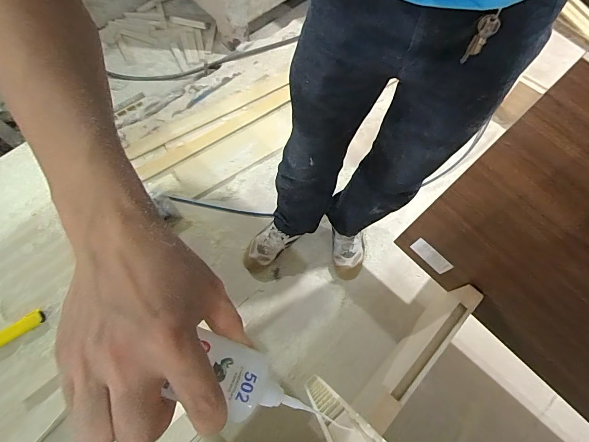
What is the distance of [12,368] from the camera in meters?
0.698

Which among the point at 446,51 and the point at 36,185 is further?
the point at 36,185

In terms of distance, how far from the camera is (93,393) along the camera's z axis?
0.190m

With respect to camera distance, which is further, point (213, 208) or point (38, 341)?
point (213, 208)

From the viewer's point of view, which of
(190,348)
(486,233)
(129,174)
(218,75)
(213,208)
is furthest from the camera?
(218,75)

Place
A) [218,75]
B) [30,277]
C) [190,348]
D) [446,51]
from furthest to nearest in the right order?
[218,75] → [30,277] → [446,51] → [190,348]

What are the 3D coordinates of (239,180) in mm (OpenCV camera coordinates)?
(-198, -146, 1254)

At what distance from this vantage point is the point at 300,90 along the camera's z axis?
25.32 inches

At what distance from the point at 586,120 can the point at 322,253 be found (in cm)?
81.1

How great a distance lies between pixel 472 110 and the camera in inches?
21.10

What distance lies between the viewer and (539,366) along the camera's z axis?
82.9cm

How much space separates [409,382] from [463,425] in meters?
0.371

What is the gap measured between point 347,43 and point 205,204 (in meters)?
0.814

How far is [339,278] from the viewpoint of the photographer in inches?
44.16

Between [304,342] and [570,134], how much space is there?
0.863 meters

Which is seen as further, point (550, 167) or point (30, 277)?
point (30, 277)

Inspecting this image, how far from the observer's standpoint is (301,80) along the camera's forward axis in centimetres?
62.9

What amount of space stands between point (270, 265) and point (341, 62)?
701 millimetres

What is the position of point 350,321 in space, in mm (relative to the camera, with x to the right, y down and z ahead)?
(173, 312, 1064)

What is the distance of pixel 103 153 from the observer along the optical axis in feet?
0.774

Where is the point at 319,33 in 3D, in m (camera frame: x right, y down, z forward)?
(0.040, -0.296, 0.548)

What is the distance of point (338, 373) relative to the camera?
1002 millimetres

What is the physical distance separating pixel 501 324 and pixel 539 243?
0.312 metres
